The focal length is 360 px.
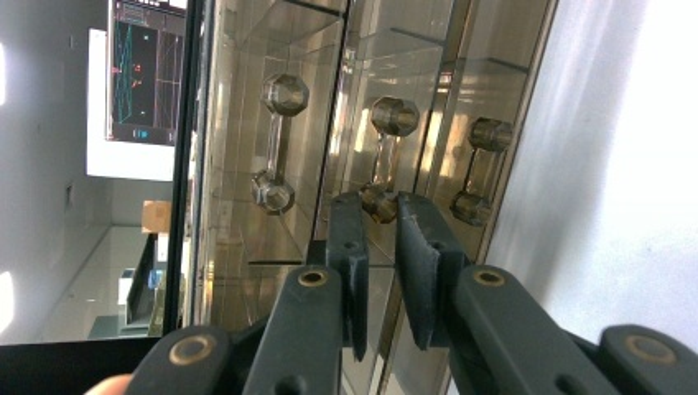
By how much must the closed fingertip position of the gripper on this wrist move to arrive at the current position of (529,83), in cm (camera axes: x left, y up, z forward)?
(-5.1, 4.6, 0.5)

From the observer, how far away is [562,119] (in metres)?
0.113

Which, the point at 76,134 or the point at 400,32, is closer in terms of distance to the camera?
the point at 400,32

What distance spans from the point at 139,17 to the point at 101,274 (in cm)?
225.2

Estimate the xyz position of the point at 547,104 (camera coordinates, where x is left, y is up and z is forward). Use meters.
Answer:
(-0.066, 0.031, 0.118)

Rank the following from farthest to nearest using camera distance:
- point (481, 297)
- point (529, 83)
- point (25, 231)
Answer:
point (25, 231), point (529, 83), point (481, 297)

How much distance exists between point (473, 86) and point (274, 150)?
0.185 ft

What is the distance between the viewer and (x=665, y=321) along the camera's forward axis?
8.5 centimetres

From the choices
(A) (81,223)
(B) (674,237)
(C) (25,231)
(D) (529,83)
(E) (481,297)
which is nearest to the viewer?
(E) (481,297)

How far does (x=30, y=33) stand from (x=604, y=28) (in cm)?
341.8

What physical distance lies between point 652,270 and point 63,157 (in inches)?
136.41

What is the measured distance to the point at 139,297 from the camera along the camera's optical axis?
275.4cm

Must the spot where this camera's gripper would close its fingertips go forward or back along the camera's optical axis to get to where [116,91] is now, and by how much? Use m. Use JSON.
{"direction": "forward", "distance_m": 1.514}

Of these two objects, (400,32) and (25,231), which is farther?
(25,231)

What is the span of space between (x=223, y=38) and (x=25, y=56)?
3.354 meters

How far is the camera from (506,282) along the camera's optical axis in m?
0.068

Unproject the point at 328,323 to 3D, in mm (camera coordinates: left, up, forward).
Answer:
(3, -20, 57)

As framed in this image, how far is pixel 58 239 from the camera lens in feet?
9.122

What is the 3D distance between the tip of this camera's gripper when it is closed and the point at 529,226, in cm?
5.2

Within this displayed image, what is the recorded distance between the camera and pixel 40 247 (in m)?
2.682

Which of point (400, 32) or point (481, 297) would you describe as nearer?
point (481, 297)

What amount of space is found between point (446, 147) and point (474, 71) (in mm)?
21

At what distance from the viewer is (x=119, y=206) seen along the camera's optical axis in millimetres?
2739

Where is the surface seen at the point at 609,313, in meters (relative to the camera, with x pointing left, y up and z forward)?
(-0.071, -0.031, 0.096)

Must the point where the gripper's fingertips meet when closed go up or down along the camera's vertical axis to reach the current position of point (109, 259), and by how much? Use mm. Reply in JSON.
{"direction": "down", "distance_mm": 494}

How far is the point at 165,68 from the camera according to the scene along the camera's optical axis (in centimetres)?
165.1

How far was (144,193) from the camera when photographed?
107.04 inches
